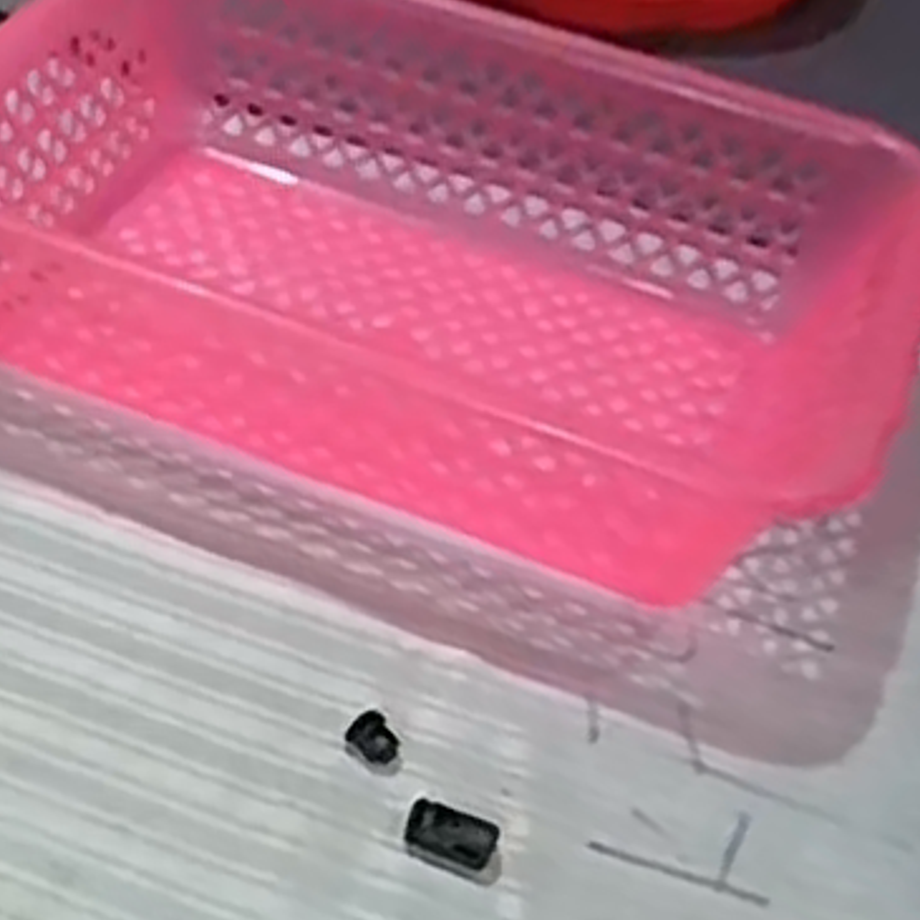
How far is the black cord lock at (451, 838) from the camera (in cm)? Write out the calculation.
Edge pixels: (405, 821), (497, 856)
Physical size: about 2.5 cm
Apparent size = sqrt((497 - 405)^2 + (856 - 821)^2) = 98 px
Focal length: about 1540 px
Depth = focal length * physical size / apparent size = 1540 * 2.5 / 98 = 39.3 cm
